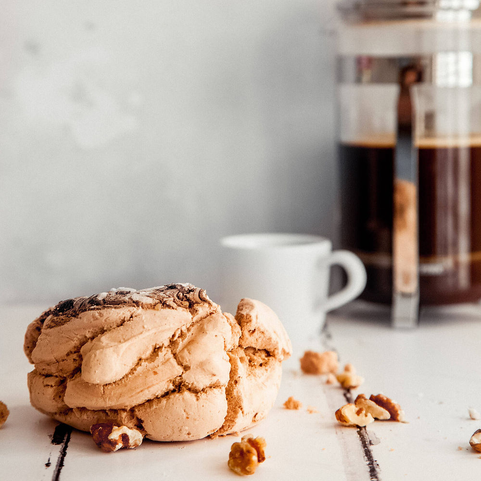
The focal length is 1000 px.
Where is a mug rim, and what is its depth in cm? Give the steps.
Location: (273, 241)
Endpoints: (220, 241), (330, 241)
Apparent size = 330 - 220 = 110 px
Real size ≈ 7.0 cm
Depth = focal length × real size / apparent size = 1000 × 7.0 / 110 = 63.6 cm
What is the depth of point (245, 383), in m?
0.441
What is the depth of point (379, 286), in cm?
62.7
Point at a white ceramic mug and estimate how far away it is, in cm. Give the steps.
Location: (288, 278)
Endpoints: (223, 264), (360, 293)
Apparent size = √((360 - 223)² + (293 - 264)²) = 140 px
Real size ≈ 8.4 cm
Depth = focal length × real size / apparent size = 1000 × 8.4 / 140 = 60.0 cm
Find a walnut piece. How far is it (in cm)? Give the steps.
Location: (115, 436)
Endpoints: (91, 433), (141, 440)
Apparent size = √((141 - 91)² + (440 - 433)²) = 50 px
Real size ≈ 2.1 cm
Depth = focal length × real size / apparent size = 1000 × 2.1 / 50 = 42.0 cm
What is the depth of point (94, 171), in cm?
69.0
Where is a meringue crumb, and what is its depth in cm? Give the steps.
Location: (319, 362)
Endpoints: (300, 363), (338, 362)
Apparent size = √((338 - 300)² + (363 - 362)²) = 38 px
Real size ≈ 2.0 cm
Depth = focal length × real size / apparent size = 1000 × 2.0 / 38 = 52.6 cm
